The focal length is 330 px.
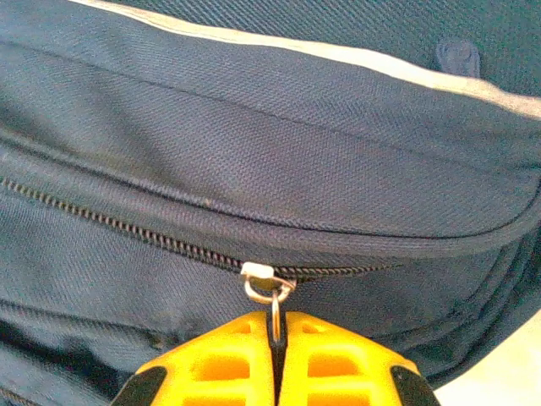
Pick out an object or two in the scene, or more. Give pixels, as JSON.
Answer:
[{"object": "slider", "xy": [257, 272]}, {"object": "teeth", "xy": [101, 218]}]

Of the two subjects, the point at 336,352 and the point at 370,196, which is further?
the point at 370,196

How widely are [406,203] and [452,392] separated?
11.6cm

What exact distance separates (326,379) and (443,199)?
0.071 m

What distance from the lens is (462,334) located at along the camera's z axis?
0.131 metres

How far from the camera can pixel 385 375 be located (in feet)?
0.201

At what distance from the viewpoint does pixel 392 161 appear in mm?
106

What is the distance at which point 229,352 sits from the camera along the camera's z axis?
0.071 meters

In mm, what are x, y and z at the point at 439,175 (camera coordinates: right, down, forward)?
(54, -10, 106)

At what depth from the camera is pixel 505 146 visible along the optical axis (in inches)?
4.31

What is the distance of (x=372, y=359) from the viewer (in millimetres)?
66

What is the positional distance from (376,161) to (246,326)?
64 mm

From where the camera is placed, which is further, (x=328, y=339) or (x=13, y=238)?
(x=13, y=238)

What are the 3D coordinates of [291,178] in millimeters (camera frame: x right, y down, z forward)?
(6, -9, 103)

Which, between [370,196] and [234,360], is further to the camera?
[370,196]

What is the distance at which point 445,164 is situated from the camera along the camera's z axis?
0.352 feet

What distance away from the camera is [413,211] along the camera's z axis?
0.104 metres

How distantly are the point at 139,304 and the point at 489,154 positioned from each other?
0.410 ft
